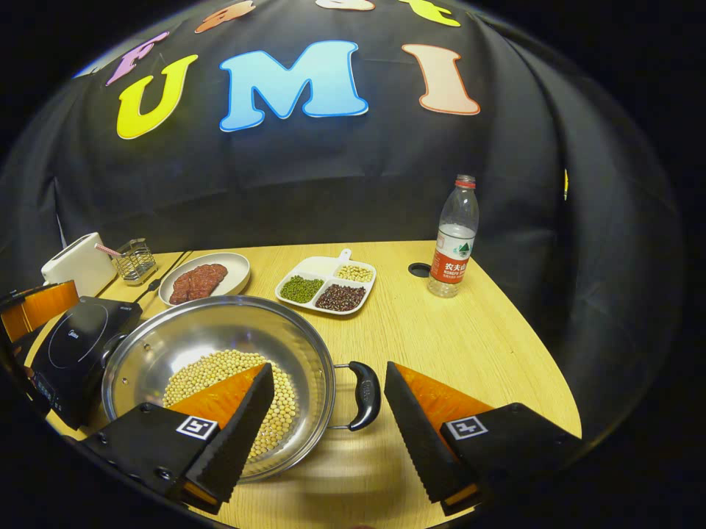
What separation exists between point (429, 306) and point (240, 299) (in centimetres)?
29.6

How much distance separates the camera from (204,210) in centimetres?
53.2

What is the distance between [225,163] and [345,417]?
24.81 inches

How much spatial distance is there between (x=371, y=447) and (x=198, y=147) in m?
0.742

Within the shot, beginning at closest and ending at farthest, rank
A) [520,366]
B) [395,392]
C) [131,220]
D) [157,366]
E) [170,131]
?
1. [395,392]
2. [157,366]
3. [520,366]
4. [170,131]
5. [131,220]

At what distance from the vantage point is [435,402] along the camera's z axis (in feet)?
0.306

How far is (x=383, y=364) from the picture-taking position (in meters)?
0.277

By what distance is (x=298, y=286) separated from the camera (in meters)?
0.415

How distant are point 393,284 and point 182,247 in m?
0.609

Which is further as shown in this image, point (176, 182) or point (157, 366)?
point (176, 182)

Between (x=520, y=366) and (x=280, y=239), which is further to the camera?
(x=280, y=239)

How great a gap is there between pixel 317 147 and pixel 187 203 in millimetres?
390

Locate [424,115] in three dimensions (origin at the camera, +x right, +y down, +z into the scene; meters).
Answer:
(0.186, -0.412, 0.454)

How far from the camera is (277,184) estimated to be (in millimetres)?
525

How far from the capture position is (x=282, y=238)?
1.958 feet

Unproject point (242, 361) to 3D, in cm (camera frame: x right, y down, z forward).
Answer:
(-13.6, 13.9, 24.9)

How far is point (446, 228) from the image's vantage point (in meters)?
0.352

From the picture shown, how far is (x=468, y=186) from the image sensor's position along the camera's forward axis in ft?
1.038

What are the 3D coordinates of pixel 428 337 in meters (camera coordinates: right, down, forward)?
(0.111, 0.119, 0.316)

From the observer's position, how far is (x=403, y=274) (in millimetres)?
475

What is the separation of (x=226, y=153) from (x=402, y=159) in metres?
0.433

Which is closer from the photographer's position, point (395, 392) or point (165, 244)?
point (395, 392)

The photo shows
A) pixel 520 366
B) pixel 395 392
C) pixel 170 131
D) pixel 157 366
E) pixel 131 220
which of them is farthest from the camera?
pixel 131 220
